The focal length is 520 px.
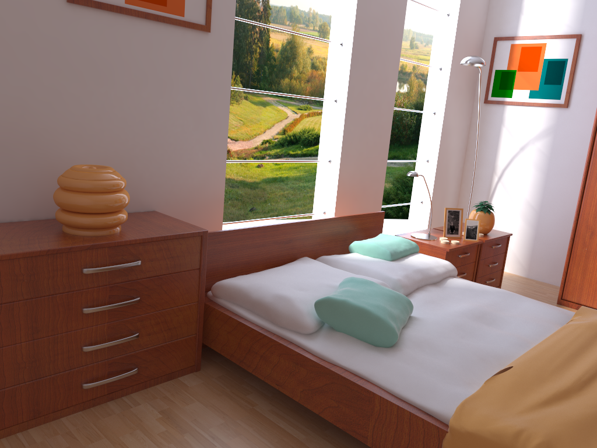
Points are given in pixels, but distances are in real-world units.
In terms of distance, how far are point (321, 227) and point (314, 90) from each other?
302 cm

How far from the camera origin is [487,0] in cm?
412

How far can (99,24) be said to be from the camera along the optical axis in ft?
6.63

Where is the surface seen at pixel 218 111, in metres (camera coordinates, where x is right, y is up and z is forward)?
(-0.39, 0.55, 2.50)

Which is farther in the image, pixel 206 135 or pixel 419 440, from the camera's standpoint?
pixel 206 135

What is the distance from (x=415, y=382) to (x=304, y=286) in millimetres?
717

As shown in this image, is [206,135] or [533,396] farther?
[206,135]

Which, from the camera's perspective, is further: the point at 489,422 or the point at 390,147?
the point at 390,147

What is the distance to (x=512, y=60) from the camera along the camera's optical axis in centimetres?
405

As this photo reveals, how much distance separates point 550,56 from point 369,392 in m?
3.29

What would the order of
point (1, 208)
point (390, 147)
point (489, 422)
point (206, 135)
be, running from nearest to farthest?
point (489, 422) < point (1, 208) < point (206, 135) < point (390, 147)

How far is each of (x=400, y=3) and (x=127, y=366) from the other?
272 cm

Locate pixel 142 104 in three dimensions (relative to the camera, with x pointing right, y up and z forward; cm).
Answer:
(-67, 51, 222)

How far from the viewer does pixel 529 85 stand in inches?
157

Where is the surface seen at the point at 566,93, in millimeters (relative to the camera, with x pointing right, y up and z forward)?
(1968, 957, 3798)

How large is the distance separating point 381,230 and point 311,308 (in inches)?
53.9

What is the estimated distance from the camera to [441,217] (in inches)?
170

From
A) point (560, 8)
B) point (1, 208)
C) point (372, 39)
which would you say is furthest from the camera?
point (560, 8)

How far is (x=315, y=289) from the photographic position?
222cm

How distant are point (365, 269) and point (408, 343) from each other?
723 mm

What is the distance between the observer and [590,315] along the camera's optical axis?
2.34 meters

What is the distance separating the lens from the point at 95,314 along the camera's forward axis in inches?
71.8

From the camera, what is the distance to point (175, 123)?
7.71ft
